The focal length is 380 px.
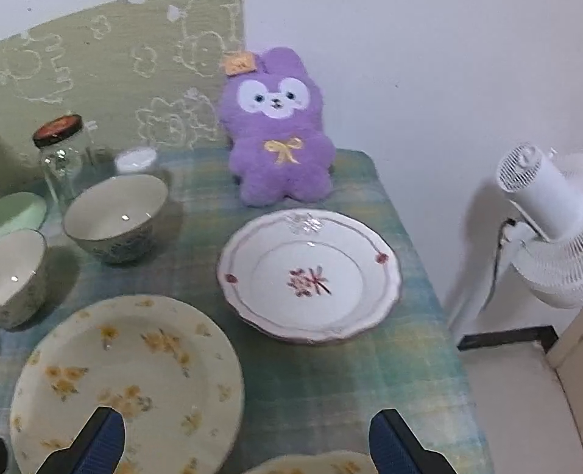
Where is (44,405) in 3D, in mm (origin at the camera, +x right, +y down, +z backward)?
(-207, 134, -241)

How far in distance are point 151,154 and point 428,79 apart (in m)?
0.431

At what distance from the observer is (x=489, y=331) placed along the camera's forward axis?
1.072 m

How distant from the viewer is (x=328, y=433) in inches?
10.24

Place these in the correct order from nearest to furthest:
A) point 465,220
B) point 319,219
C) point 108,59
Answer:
point 319,219 → point 108,59 → point 465,220

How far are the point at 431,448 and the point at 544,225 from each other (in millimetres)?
436

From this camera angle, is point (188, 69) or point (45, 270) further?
point (188, 69)

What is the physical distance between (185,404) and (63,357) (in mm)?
124

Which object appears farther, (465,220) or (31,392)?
(465,220)

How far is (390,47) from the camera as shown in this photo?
504 mm

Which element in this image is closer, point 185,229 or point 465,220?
point 185,229

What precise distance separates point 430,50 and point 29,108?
622mm

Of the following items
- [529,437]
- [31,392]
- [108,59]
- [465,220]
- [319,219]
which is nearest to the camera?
[31,392]

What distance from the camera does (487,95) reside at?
0.558 metres

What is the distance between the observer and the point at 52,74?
1.466 ft

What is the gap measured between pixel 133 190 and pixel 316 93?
0.862 feet

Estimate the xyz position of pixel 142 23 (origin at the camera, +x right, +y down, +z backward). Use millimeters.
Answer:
(-190, -310, -435)

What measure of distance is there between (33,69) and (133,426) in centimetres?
52.4

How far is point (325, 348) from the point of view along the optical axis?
1.053 feet

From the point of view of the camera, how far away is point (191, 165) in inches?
21.76

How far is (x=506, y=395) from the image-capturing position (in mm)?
989

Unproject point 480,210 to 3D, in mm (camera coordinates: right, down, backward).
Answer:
(400, -72, -726)

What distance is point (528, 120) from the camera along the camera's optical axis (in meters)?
0.587
